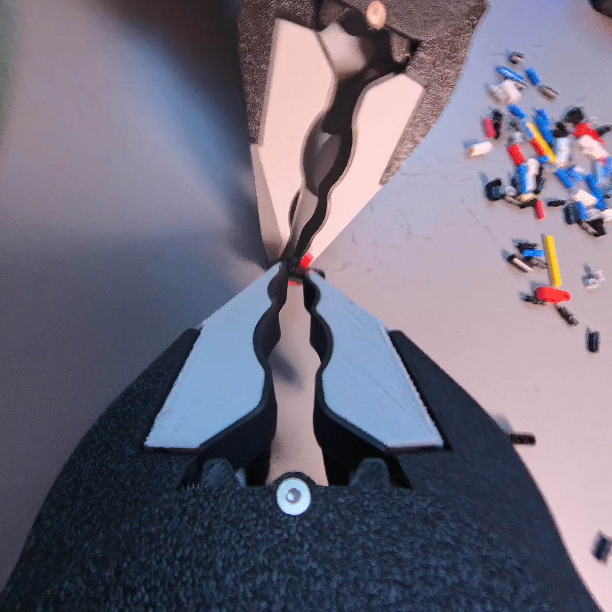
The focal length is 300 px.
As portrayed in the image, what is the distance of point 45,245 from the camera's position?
0.464ft

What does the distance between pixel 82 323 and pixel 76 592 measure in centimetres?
12.8

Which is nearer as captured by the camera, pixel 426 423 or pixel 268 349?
pixel 426 423

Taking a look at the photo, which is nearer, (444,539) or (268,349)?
(444,539)

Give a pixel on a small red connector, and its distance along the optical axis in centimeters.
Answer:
(304, 260), 14.6 centimeters

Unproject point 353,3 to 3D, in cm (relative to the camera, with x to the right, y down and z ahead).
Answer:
(1.6, -10.4, 10.3)

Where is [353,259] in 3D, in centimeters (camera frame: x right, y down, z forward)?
(2.9, -2.9, 18.8)

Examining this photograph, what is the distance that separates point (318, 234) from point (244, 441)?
10.8cm

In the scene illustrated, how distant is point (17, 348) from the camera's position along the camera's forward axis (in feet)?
0.427

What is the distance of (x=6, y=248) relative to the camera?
13.7cm

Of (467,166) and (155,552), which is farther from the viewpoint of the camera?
(467,166)

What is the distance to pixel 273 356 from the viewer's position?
16.2cm

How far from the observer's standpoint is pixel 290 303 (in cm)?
17.1

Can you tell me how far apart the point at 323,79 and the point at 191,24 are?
0.464 feet

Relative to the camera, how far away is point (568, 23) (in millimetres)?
308

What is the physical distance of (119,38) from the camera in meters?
0.173

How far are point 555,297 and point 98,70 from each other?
325 mm

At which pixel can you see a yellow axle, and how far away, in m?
[552, 260], 0.230 m

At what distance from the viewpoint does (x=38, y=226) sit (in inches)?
5.60

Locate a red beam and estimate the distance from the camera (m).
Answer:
(552, 294), 0.217 m
